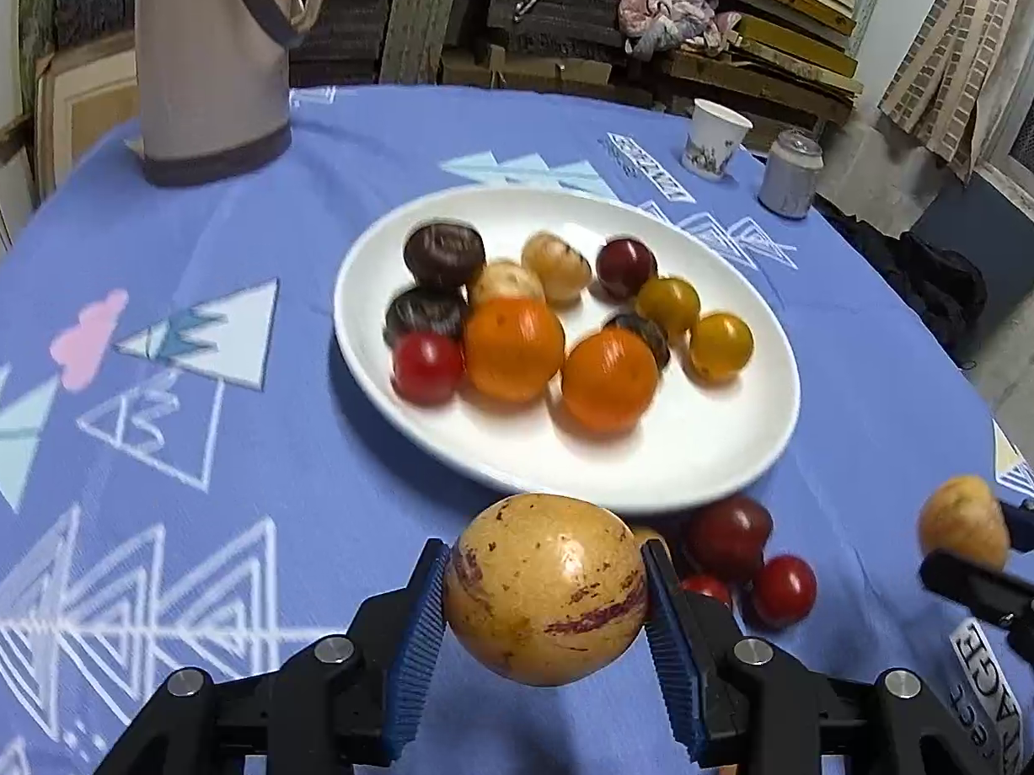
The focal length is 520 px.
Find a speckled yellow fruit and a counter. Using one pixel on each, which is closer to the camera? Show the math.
Speckled yellow fruit: pixel (543, 589), depth ≈ 9.6 cm
Counter: pixel (291, 201), depth ≈ 35.0 cm
Compare the depths: 9.6 < 35.0
Answer: speckled yellow fruit
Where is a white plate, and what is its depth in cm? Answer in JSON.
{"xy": [712, 454], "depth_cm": 25.5}
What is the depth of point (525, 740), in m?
0.160
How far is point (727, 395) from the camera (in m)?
0.288
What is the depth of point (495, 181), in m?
0.422
